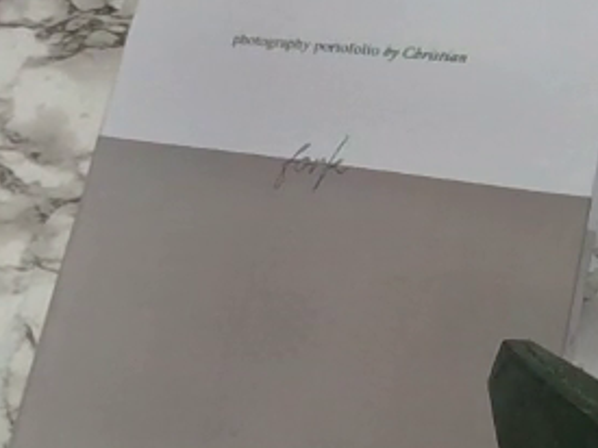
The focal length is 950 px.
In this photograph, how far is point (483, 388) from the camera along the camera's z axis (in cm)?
27.8

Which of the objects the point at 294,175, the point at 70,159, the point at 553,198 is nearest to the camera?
the point at 553,198

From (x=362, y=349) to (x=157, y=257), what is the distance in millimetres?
79

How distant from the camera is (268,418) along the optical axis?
295mm

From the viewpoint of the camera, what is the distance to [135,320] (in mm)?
319

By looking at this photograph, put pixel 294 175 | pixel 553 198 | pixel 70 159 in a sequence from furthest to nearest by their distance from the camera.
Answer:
1. pixel 70 159
2. pixel 294 175
3. pixel 553 198

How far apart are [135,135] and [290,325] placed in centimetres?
9.3

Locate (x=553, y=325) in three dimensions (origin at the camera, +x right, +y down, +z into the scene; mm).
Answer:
(73, 29, 276)

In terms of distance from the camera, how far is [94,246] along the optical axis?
0.332 metres

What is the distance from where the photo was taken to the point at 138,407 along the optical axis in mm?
310

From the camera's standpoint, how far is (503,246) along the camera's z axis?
0.287m

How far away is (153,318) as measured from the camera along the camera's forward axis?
316 mm

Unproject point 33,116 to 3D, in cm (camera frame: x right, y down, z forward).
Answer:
(-11.5, -4.6, 40.4)

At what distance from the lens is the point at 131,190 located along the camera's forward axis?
333 mm

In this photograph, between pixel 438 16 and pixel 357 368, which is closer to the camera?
pixel 357 368

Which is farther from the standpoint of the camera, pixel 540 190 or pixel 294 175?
pixel 294 175

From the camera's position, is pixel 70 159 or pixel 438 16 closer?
pixel 438 16

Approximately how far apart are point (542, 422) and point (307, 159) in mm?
198

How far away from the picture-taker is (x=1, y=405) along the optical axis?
0.367m

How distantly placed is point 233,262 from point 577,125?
0.382ft

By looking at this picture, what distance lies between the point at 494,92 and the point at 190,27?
0.377 ft

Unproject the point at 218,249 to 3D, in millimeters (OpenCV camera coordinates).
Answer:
(-27, 8, 316)

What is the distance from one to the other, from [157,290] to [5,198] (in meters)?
0.114
